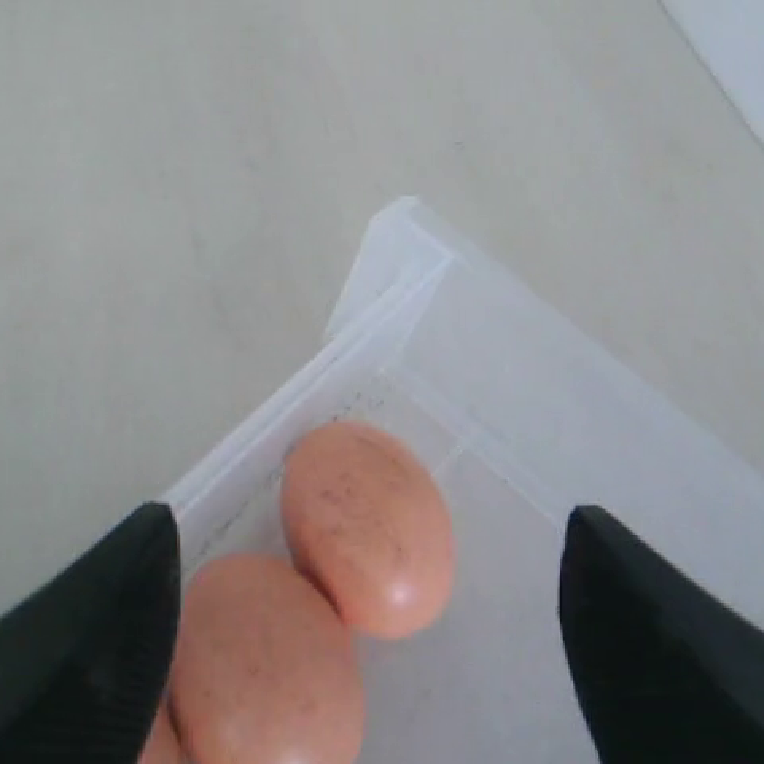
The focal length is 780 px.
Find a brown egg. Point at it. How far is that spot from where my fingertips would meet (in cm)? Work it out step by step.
Where the fingertips would meet: pixel (382, 557), depth ≈ 12.0 cm
Brown egg: pixel (365, 513), depth ≈ 19.4 cm
Ahead = object depth - fingertip depth = 19.4 - 12.0 = 7.4 cm
Right of the fingertips ≈ -0.5 cm
Down from the fingertips ≈ 0.9 cm
Straight-line distance = sqrt(ahead^2 + right^2 + down^2) = sqrt(7.4^2 + (-0.5)^2 + 0.9^2) = 7.5 cm
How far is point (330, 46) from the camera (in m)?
0.37
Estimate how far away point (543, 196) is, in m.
0.36
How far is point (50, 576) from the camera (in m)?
0.21
